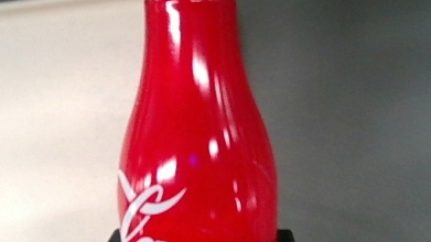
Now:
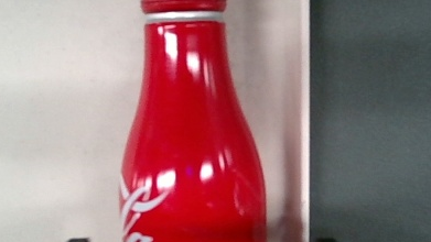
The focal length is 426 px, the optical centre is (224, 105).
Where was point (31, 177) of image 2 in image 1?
[57, 198]
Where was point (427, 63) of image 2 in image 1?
[325, 100]
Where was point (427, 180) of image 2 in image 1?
[334, 183]
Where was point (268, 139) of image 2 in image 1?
hidden
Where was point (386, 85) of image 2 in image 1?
[298, 117]
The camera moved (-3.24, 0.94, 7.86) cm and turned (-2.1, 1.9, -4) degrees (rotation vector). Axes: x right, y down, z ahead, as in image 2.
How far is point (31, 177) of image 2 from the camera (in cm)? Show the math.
Match in image 1: (57, 198)
Lens distortion: small
With the camera's turn undone = (57, 198) rotated by (2.1, -1.9, 4) degrees = (36, 171)
Disparity in y = 171 - 177 = -6 px, too small to triangulate
Estimated depth ≈ 18.9 cm
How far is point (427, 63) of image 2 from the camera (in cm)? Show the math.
Match in image 1: (325, 100)
Lens distortion: small
With the camera's turn undone = (325, 100) rotated by (2.1, -1.9, 4) degrees = (311, 91)
Disparity in x = 311 - 427 = -116 px
Pixels from centre = 311 - 224 = 87 px
Depth = (focal length × move right - pixels from centre × move ahead) / disparity = (426 × (-3.24) - 87 × 7.86) / (-116) = (-1380.24 - 683.82) / (-116) = -2064.06 / (-116) = 17.8 cm
